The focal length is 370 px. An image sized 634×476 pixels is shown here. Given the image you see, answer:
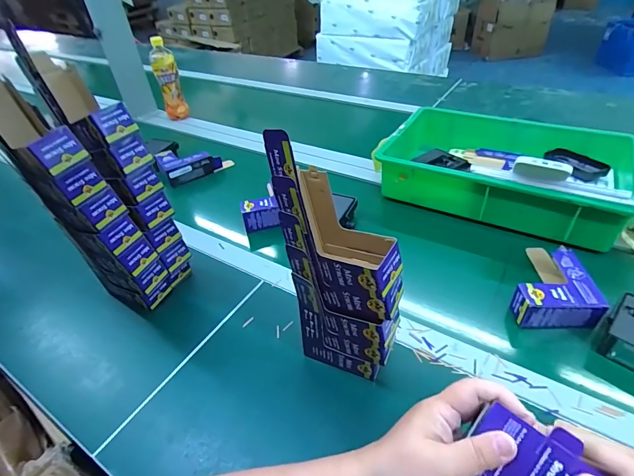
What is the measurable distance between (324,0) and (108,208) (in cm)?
185.3

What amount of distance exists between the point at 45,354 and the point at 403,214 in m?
0.64

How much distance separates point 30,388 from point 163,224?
0.881 feet

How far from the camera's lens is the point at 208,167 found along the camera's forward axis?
868mm

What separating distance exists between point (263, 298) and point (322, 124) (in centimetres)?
148.7

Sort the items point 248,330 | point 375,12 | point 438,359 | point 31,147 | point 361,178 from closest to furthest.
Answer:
point 31,147 → point 438,359 → point 248,330 → point 361,178 → point 375,12

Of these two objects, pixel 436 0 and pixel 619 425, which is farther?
pixel 436 0

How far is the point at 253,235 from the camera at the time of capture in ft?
2.31

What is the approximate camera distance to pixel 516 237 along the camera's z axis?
27.15 inches

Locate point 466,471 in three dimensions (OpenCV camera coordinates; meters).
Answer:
(0.102, 0.160, 0.257)

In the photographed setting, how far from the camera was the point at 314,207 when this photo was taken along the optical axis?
1.266ft

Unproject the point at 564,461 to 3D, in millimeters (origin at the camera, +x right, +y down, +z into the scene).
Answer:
(169, 152, 255)

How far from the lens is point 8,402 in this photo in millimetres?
643

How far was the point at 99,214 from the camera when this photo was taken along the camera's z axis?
1.471 feet

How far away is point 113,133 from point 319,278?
0.30m

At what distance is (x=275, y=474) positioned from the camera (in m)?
0.31

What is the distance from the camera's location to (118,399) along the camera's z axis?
45.8 cm

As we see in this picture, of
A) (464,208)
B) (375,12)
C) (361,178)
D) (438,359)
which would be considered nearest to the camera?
(438,359)

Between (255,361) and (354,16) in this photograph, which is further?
(354,16)

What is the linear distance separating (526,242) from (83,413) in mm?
726

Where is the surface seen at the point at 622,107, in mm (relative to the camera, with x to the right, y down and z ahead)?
(809, -344, 989)

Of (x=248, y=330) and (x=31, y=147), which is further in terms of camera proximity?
(x=248, y=330)

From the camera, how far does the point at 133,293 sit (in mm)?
542
